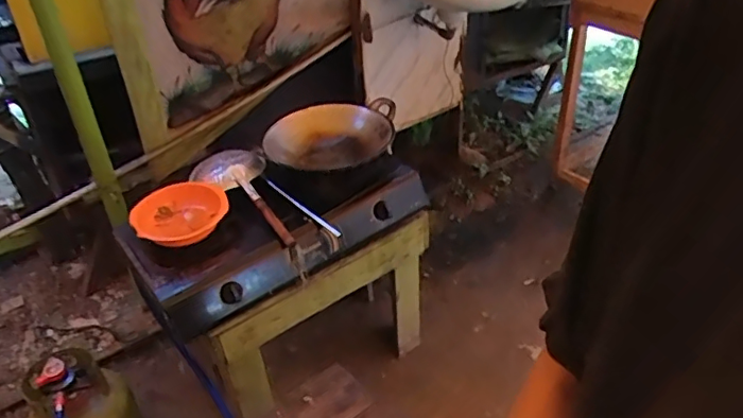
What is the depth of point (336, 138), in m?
1.578
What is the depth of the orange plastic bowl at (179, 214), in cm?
138.1
